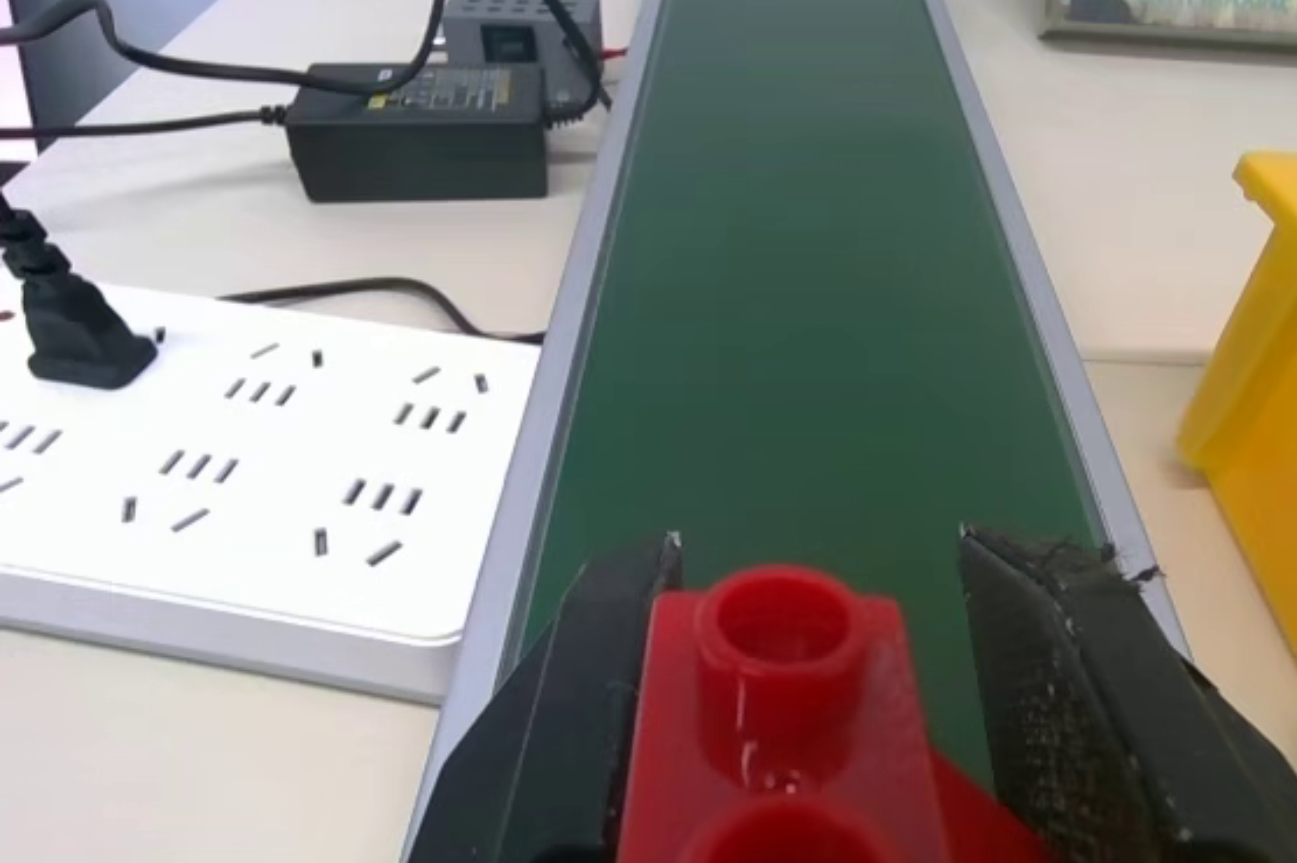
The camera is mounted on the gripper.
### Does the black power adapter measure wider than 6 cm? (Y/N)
N

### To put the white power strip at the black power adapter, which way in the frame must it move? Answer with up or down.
up

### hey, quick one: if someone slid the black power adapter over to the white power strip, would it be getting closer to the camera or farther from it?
closer

